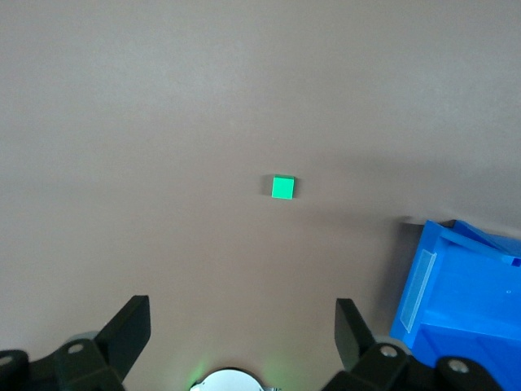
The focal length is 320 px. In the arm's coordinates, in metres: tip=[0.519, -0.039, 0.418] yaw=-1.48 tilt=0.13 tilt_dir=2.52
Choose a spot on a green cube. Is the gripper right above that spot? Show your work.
Green cube: pixel (282, 183)
Where the gripper would land: (276, 193)
Offset right in the image ≈ 0.012 m
Offset up in the image ≈ 0.017 m
Image right, in the arm's axes = (cos(yaw), sin(yaw)) = (cos(-1.48), sin(-1.48)) = (0.091, -0.996)
Image up, in the arm's axes = (-sin(yaw), cos(yaw)) = (0.996, 0.091)
Move = offset right × image right + offset up × image up = 0.012 × (0.091, -0.996) + 0.017 × (0.996, 0.091) = (0.018, -0.010) m
Goal = tip + move = (0.519, -0.039) + (0.018, -0.010) = (0.537, -0.049) m
Length of the move = √(0.018² + (-0.010)²) = 0.021 m
Lined up (within 0.02 m)? 0.021 ≥ 0.02, so no
